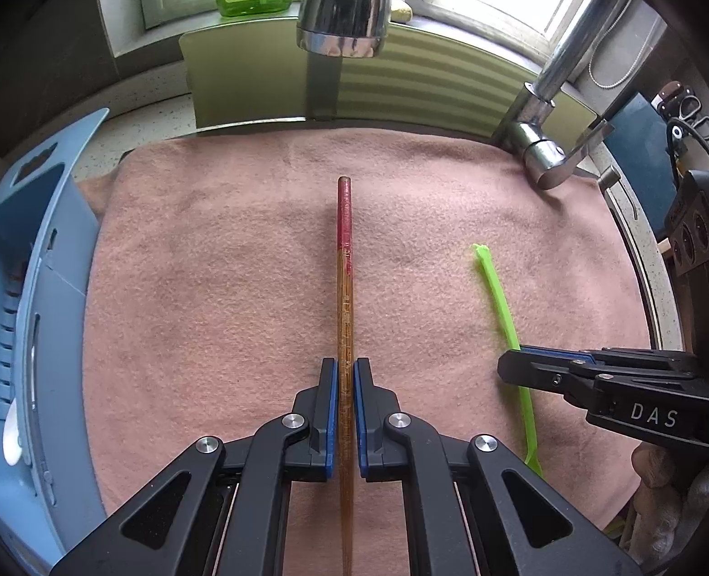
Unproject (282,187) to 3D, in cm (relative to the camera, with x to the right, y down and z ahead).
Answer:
(-4.4, -6.2, 16.2)

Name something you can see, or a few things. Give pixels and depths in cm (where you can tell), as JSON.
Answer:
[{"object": "green bottle", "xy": [253, 3]}, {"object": "pink towel", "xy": [214, 274], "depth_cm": 13.5}, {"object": "chrome faucet", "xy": [546, 146], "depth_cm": 18.0}]

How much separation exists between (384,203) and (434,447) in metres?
0.140

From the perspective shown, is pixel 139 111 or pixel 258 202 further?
pixel 139 111

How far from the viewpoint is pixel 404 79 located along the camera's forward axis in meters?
0.207

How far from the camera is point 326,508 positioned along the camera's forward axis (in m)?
0.103

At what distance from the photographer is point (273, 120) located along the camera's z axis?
22.3cm

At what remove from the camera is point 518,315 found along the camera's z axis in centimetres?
15.6

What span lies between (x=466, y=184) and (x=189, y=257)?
0.634ft

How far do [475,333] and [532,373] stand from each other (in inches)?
1.64

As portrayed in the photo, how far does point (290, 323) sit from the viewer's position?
0.438 feet

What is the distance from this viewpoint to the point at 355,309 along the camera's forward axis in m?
0.140

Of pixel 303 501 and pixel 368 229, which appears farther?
pixel 368 229

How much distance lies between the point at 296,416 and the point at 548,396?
0.162 m

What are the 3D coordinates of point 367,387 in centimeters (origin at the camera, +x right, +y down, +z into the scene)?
(0.5, 3.6, 9.7)

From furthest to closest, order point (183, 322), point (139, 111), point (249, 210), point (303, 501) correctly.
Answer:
1. point (139, 111)
2. point (249, 210)
3. point (183, 322)
4. point (303, 501)

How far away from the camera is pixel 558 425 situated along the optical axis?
0.135 meters

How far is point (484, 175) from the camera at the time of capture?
19.9 cm
